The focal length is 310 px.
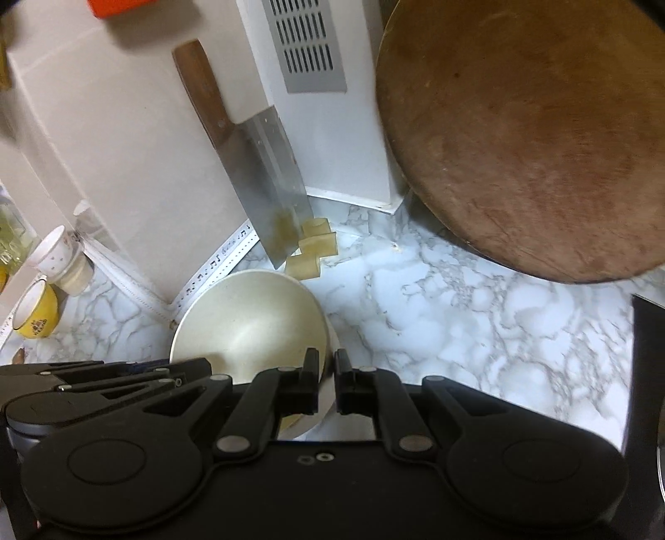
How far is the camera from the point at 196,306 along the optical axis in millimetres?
184

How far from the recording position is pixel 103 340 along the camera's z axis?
39.6 cm

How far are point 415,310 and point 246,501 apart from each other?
12.19 inches

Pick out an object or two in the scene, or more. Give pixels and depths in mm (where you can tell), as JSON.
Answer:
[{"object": "grey vent", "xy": [308, 46], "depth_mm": 248}, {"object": "large round wooden board", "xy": [532, 137], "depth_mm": 202}, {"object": "yellow cup", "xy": [35, 314]}, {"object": "cleaver", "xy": [270, 183], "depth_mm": 352}]

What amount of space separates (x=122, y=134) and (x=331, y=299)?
0.284 metres

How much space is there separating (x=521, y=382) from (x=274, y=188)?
348 mm

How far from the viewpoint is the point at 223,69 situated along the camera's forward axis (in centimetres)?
25.6

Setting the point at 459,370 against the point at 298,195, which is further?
the point at 298,195

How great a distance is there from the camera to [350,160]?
345 mm

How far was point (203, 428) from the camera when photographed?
0.066 metres

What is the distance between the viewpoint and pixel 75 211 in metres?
0.472

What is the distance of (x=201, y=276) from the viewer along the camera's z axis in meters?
0.335

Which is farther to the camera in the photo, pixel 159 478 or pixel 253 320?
pixel 253 320

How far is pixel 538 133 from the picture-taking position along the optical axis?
7.72 inches

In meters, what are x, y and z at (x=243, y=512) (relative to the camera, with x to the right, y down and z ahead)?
(-0.013, 0.037, 0.039)

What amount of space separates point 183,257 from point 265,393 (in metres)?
0.270

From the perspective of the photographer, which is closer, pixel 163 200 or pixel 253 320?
pixel 253 320

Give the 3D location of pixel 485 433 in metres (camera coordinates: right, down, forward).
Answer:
(0.035, 0.033, 0.057)
